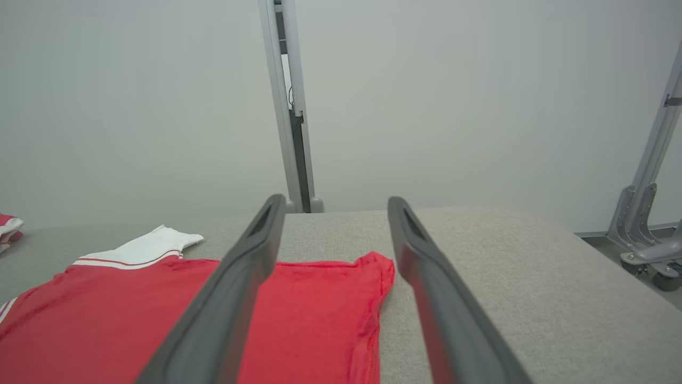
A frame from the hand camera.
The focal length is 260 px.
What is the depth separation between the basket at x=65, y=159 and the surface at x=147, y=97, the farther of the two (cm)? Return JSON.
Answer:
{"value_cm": null}
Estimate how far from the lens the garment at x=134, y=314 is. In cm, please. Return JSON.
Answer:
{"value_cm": 25.7}
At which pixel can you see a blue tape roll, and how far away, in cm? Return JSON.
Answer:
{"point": null, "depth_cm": null}
